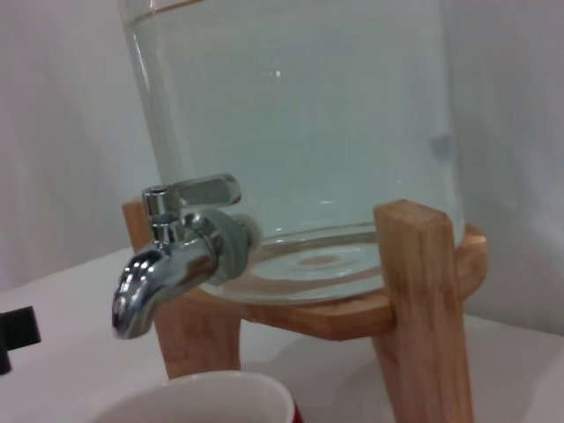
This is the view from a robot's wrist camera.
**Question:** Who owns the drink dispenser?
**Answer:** The photo doesn't show who owns it, so I can't tell.

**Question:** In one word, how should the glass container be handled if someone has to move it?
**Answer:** Carefully

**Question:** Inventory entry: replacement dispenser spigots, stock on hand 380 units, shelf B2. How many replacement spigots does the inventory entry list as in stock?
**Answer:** 380 units

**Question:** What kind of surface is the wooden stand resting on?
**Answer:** A plain white surface

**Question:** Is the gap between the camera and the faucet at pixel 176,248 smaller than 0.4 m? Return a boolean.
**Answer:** True

